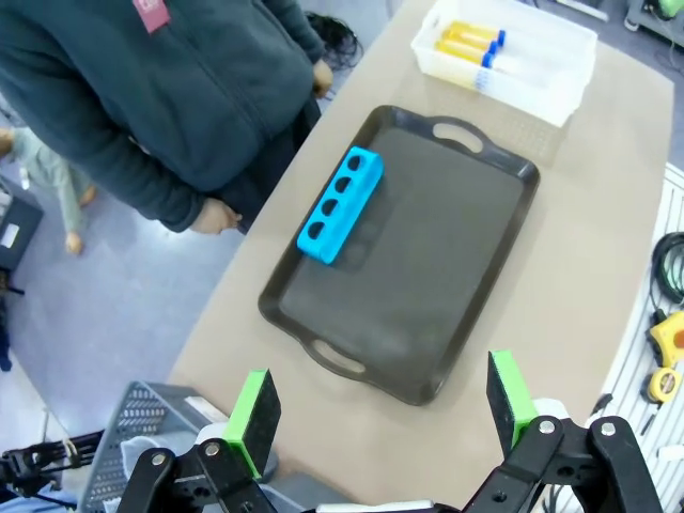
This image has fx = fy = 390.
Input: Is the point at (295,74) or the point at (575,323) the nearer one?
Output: point at (575,323)
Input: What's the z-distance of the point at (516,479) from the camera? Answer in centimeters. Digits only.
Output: 7.1
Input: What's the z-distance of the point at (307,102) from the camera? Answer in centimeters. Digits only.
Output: 72.6
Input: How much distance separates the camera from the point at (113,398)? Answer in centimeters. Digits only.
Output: 160.1
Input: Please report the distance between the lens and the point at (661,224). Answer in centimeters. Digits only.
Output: 60.8
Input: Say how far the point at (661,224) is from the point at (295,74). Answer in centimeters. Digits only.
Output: 78.0
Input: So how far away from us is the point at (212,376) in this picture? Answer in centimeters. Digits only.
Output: 57.3
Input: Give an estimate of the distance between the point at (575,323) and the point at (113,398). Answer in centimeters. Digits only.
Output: 194.0
